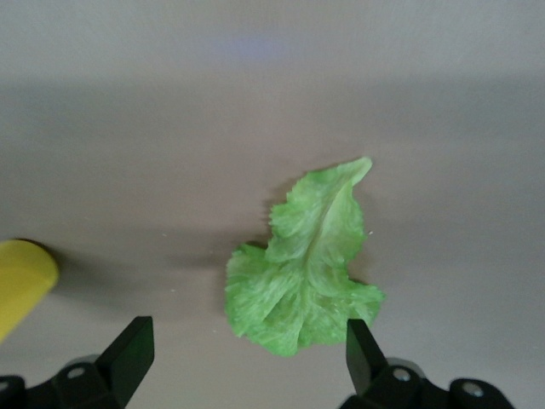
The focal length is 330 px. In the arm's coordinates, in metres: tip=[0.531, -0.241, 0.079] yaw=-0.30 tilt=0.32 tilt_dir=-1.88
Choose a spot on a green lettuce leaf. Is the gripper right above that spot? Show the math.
Green lettuce leaf: at (292, 297)
Spot straight below the gripper: (258, 247)
Error right in the picture ≈ 0.024 m
Error up in the picture ≈ -0.042 m
Picture right, in the arm's axes = (cos(yaw), sin(yaw)) = (cos(-0.30), sin(-0.30)) = (0.955, -0.296)
Picture up, in the arm's axes = (-sin(yaw), cos(yaw)) = (0.296, 0.955)
Move = error right × picture right + error up × picture up = 0.024 × (0.955, -0.296) + (-0.042) × (0.296, 0.955) = (0.010, -0.047) m
New position = tip + move = (0.531, -0.241) + (0.010, -0.047) = (0.541, -0.288) m
Length of the move = √(0.010² + (-0.047)²) = 0.048 m
Lined up (within 0.02 m)? 0.048 ≥ 0.02, so no
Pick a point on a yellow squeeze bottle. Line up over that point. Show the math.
Yellow squeeze bottle: at (29, 270)
Spot straight below the gripper: (258, 247)
Error right in the picture ≈ -0.155 m
Error up in the picture ≈ -0.008 m
Picture right, in the arm's axes = (cos(yaw), sin(yaw)) = (cos(-0.30), sin(-0.30)) = (0.955, -0.296)
Picture up, in the arm's axes = (-sin(yaw), cos(yaw)) = (0.296, 0.955)
Move = error right × picture right + error up × picture up = -0.155 × (0.955, -0.296) + (-0.008) × (0.296, 0.955) = (-0.150, 0.038) m
New position = tip + move = (0.531, -0.241) + (-0.150, 0.038) = (0.381, -0.203) m
Length of the move = √((-0.150)² + 0.038²) = 0.155 m
Lined up already (within 0.02 m)? 0.155 ≥ 0.02, so no
